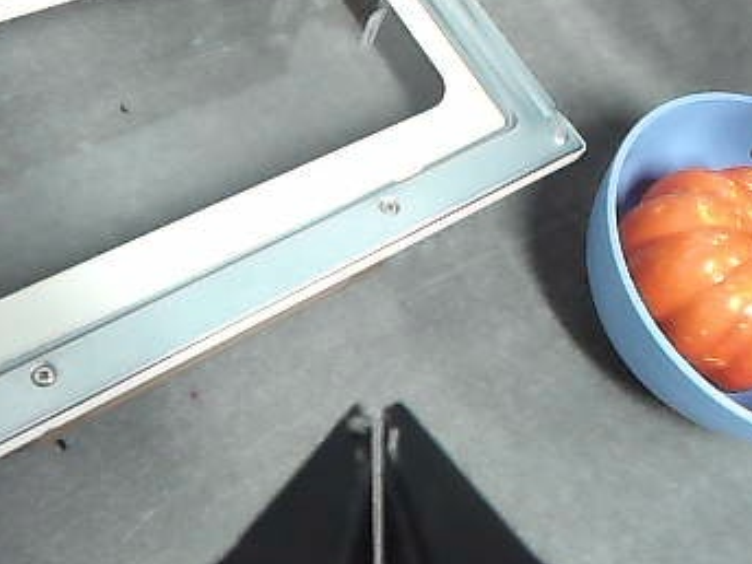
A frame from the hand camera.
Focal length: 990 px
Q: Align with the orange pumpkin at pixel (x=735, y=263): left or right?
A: Right.
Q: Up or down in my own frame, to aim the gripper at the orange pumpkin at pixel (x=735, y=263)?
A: Down.
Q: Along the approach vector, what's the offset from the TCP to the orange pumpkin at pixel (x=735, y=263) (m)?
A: 0.208 m.
